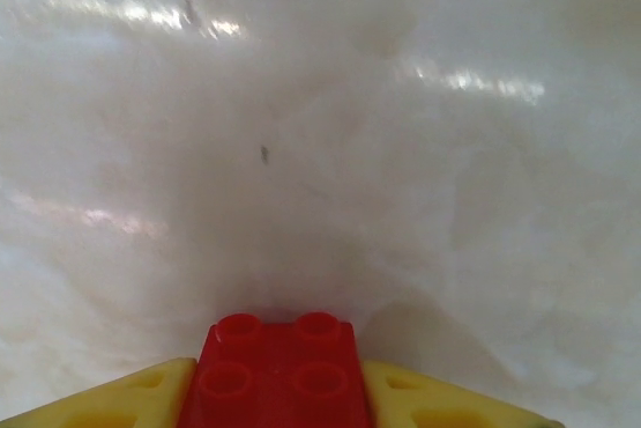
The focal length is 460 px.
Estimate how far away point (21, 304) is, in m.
0.104
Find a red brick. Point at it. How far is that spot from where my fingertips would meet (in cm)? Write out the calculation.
Where the fingertips would meet: at (274, 382), depth ≈ 9.3 cm
Red brick: at (278, 397), depth ≈ 7.8 cm
Ahead = object depth - fingertip depth = 7.8 - 9.3 = -1.5 cm
Right of the fingertips ≈ 0.1 cm
Down from the fingertips ≈ -0.3 cm
Total distance = √(ahead² + right² + down²) = √((-1.5)² + 0.1² + (-0.3)²) = 1.5 cm
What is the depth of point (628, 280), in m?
0.089
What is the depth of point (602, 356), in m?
0.095
